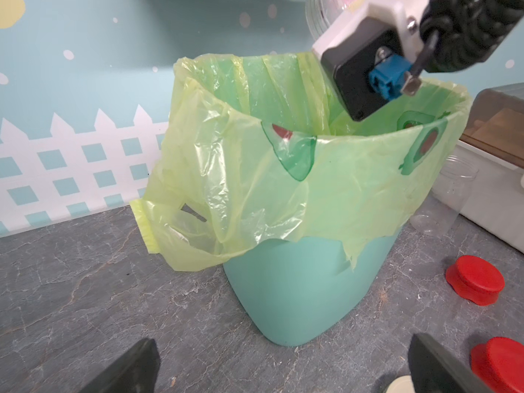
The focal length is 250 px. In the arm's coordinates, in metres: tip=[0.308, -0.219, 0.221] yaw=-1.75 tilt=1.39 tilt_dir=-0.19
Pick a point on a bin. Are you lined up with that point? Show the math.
Bin: pixel (291, 290)
Going straight down, the gripper lands: below the picture
Error right in the picture ≈ 0.015 m
Error up in the picture ≈ 0.086 m
Picture right, in the arm's axes = (cos(yaw), sin(yaw)) = (cos(-1.75), sin(-1.75)) = (-0.178, -0.984)
Picture up, in the arm's axes = (-sin(yaw), cos(yaw)) = (0.984, -0.178)
Move = error right · picture right + error up · picture up = 0.015 · (-0.178, -0.984) + 0.086 · (0.984, -0.178) = (0.082, -0.030) m
New position = tip + move = (0.308, -0.219) + (0.082, -0.030) = (0.390, -0.249) m
Length of the move = √(0.082² + (-0.030)²) = 0.087 m
Lined up (within 0.02 m)? 0.087 ≥ 0.02, so no
